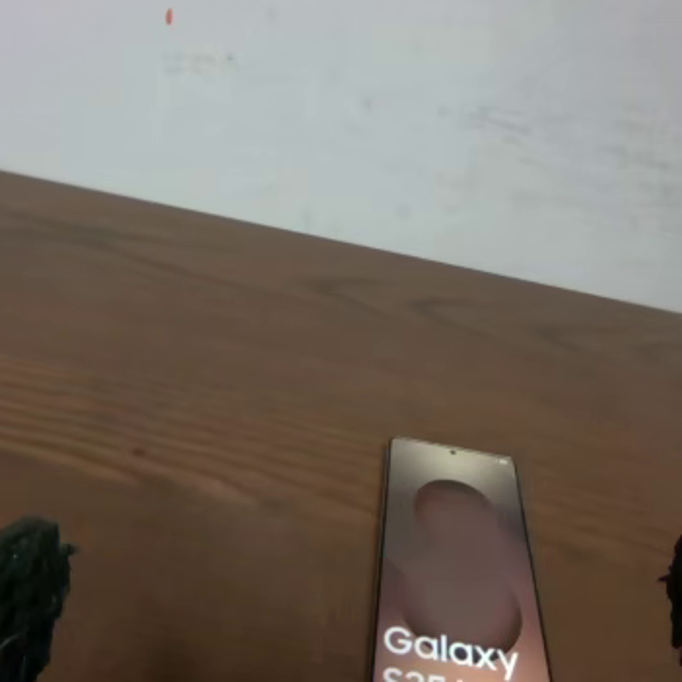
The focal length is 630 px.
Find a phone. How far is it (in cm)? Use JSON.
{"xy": [459, 622], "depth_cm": 27.1}
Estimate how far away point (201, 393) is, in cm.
37.8
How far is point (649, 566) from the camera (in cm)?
33.5
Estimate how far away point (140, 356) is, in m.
0.394
